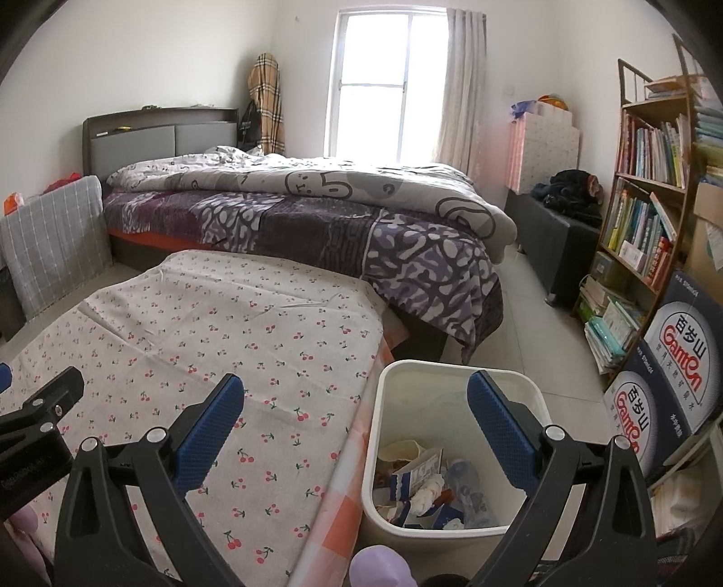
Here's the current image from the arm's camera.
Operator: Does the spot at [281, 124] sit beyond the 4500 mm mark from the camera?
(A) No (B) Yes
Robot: A
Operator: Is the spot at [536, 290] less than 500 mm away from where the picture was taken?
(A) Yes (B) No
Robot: B
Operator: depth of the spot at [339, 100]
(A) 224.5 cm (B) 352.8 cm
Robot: A
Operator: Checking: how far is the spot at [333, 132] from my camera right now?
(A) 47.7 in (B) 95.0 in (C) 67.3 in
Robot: B
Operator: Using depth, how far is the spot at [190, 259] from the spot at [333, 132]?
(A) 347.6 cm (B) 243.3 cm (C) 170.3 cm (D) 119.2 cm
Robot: B
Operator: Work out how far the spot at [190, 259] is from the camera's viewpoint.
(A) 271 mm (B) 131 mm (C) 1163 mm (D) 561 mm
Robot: D
